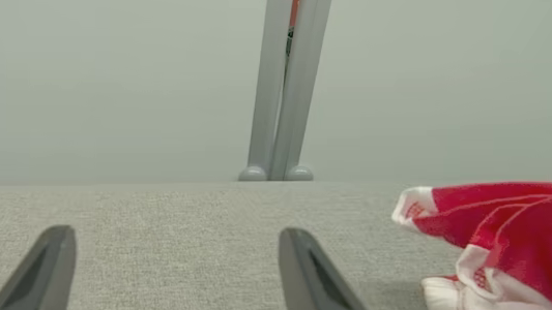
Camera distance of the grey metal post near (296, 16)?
Roughly 0.655 meters from the viewpoint.

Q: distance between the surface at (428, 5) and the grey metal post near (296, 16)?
About 0.161 meters, straight-line.

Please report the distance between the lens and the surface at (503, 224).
That's 0.214 meters.

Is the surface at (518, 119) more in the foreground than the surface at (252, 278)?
No.

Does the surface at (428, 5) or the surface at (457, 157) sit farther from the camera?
It would be the surface at (457, 157).

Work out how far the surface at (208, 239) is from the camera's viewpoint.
Roughly 0.314 meters from the viewpoint.

